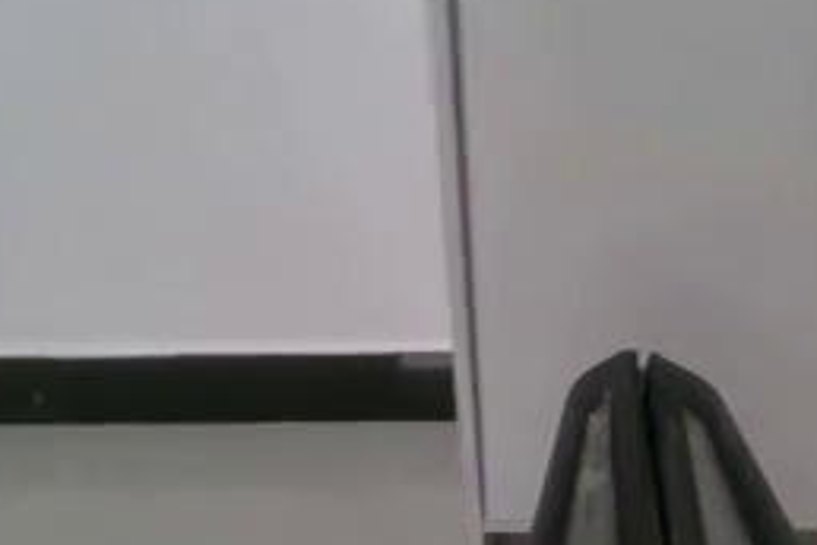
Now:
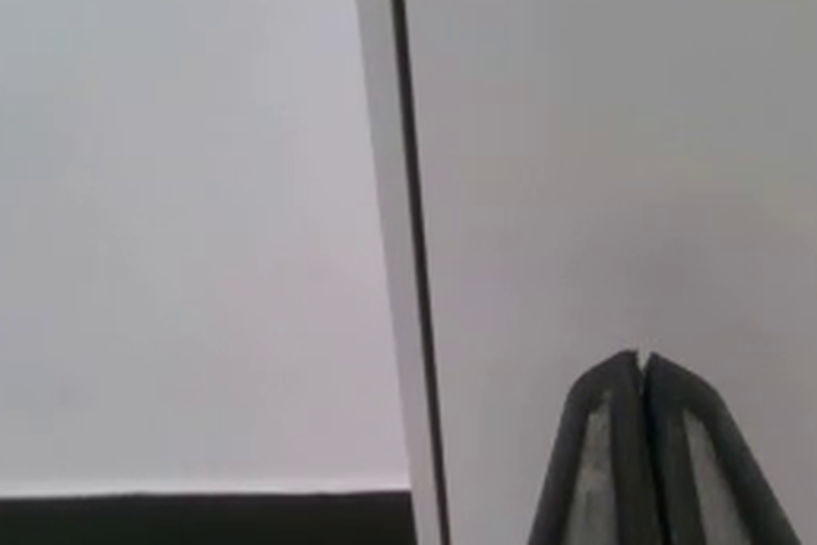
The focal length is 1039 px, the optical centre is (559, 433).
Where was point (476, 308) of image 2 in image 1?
[511, 83]
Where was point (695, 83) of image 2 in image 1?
out of view
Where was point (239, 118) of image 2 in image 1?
[305, 12]
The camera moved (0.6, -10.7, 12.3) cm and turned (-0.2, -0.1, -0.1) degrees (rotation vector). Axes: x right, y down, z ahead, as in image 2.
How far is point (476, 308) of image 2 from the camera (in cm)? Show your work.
In image 1: (511, 83)
Lens distortion: small
With the camera's turn undone = (511, 83) rotated by (0.2, 0.1, 0.1) degrees = (513, 79)
Disparity in y = 79 - 308 = -229 px
Pixels from centre = 79 - 433 = -354 px
Depth = (focal length · move down - pixels from centre · move ahead) / disparity = (1039 · (-10.7) - (-354) · 12.3) / (-229) = (-11117.3 - (-4354.2)) / (-229) = -6763.1 / (-229) = 29.5 cm
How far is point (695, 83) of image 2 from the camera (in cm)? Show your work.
In image 1: out of view, so can't triangulate
Depth by eye ≈ 25.6 cm
